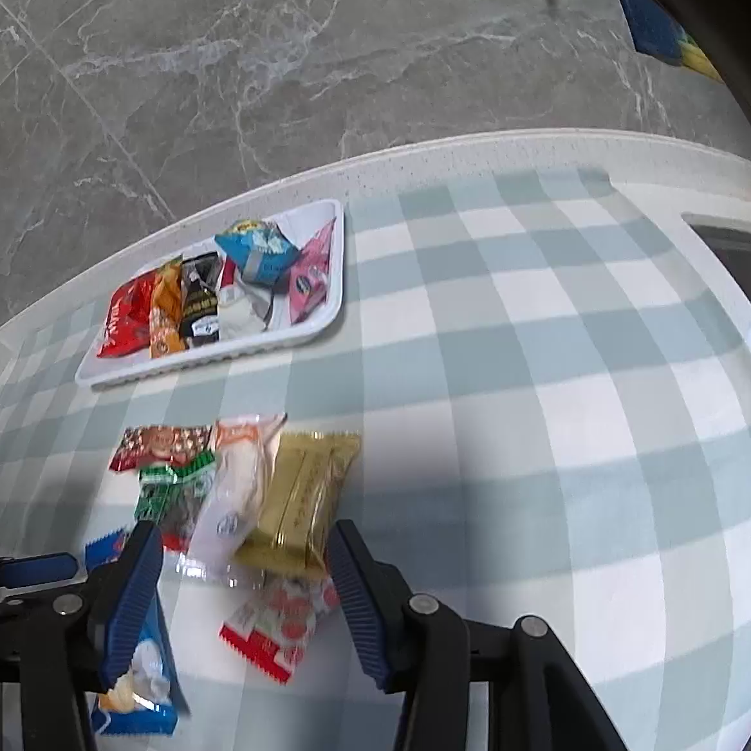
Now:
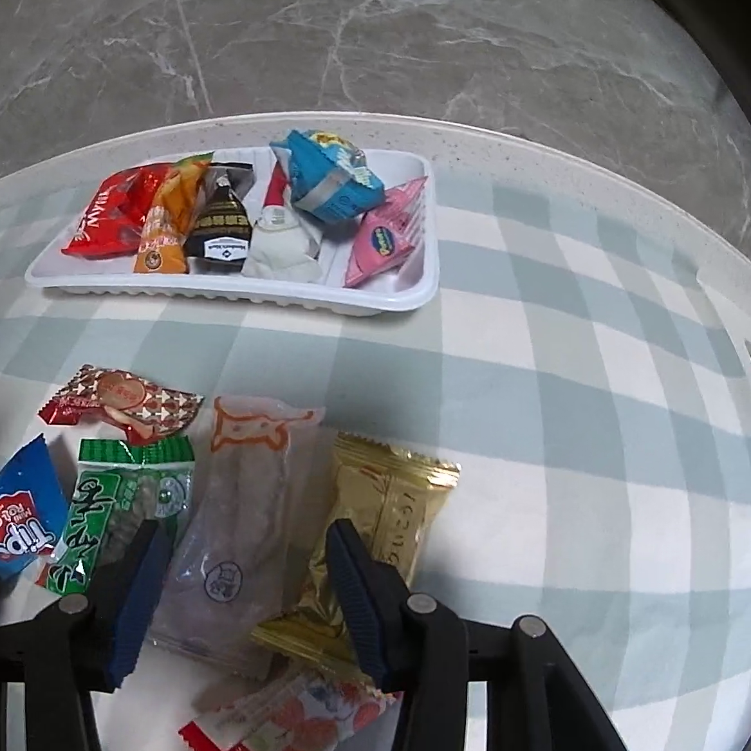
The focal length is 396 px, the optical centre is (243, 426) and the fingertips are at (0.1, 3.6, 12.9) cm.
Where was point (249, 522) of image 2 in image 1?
[241, 487]
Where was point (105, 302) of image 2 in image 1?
[138, 384]
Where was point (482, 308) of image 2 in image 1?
[393, 303]
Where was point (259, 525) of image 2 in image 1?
[247, 488]
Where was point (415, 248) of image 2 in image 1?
[326, 281]
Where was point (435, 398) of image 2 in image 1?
[360, 380]
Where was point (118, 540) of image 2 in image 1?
[168, 524]
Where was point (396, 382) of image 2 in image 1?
[333, 378]
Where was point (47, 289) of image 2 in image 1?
[94, 386]
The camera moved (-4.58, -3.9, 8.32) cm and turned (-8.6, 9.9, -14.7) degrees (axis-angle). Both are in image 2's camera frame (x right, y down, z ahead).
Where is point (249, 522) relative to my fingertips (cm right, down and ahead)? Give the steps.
Match in image 1: (241, 487)
Lens distortion: small
With the camera's turn undone = (241, 487) rotated by (8.6, -9.9, 14.7) degrees = (165, 417)
Disparity in y = 417 - 522 = -105 px
Pixels from centre = 417 - 426 = -9 px
Depth = (focal length * move down - pixels from centre * move ahead) / disparity = (396 * (-3.9) - (-9) * 8.32) / (-105) = (-1544.4 - (-74.88)) / (-105) = -1469.52 / (-105) = 14.0 cm
Right of the camera = (x - centre x) * depth / focal length = (249 - 243) * 14.0 / 396 = 0.2 cm
Down from the camera = (y - centre y) * depth / focal length = (522 - 426) * 14.0 / 396 = 3.4 cm
Offset = (right, down, depth) - fingertips = (0.2, 3.4, 14.0) - (0.1, 3.6, 12.9) = (0.1, -0.2, 1.1) cm
Between the fingers? maybe
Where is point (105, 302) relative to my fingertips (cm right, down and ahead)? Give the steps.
Match in image 1: (138, 384)
Lens distortion: too large to triangulate
Depth by eye ≈ 24.9 cm
Right of the camera ≈ -9.4 cm
Down from the camera ≈ -8.5 cm
Offset = (right, down, depth) - fingertips = (-9.4, -8.5, 24.9) - (0.1, 3.6, 12.9) = (-9.5, -12.1, 12.0) cm
Between the fingers? no
